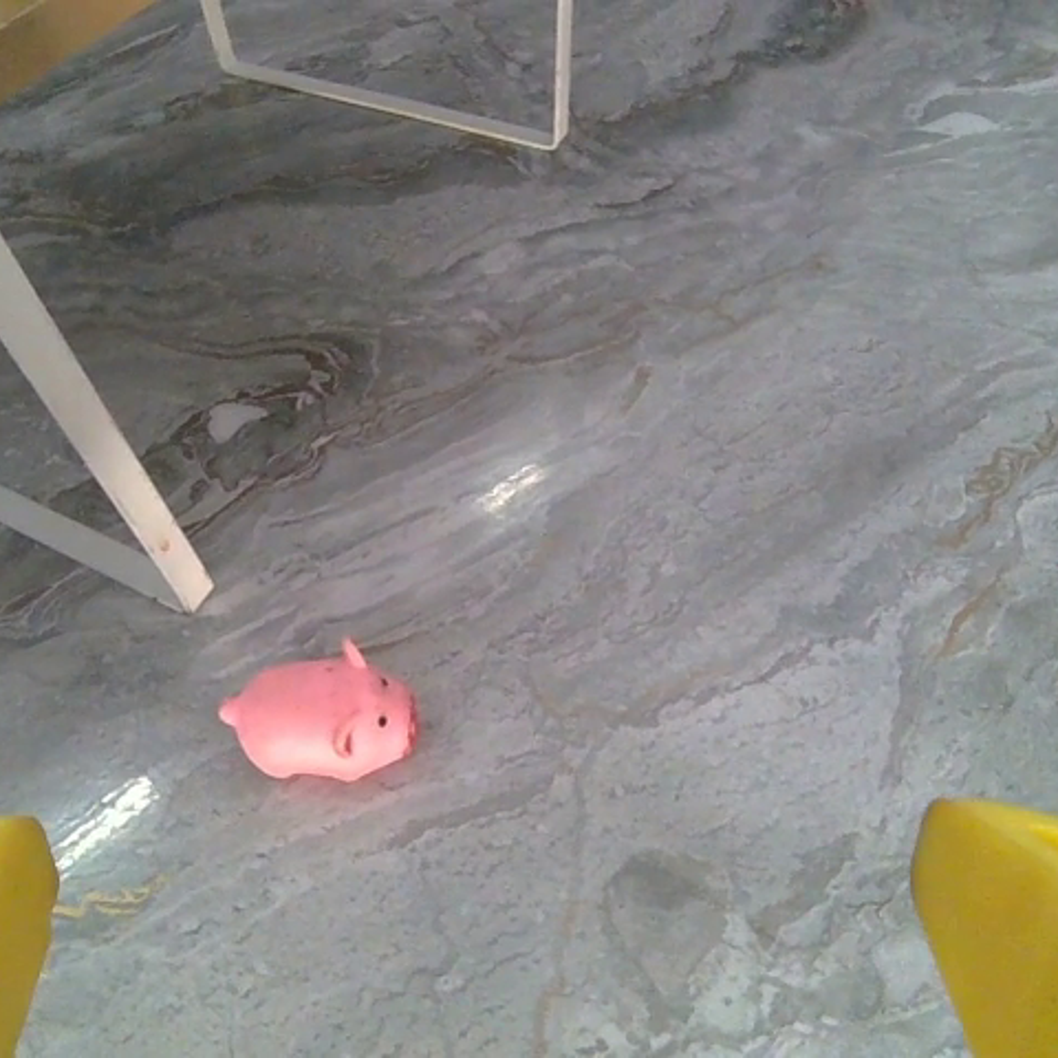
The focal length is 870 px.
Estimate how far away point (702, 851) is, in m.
0.22
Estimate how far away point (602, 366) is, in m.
0.32
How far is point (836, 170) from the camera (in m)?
0.39
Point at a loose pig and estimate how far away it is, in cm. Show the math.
Pixel: (320, 721)
Edges: (245, 755), (401, 683)
Size in the image = sqrt((401 - 245)**2 + (755 - 683)**2) = 172 px
Physical size ~ 4.5 cm
Distance from the camera = focal length * physical size / size in the image = 870 * 4.5 / 172 = 22.8 cm
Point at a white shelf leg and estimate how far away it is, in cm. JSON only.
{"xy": [14, 331], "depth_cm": 17.8}
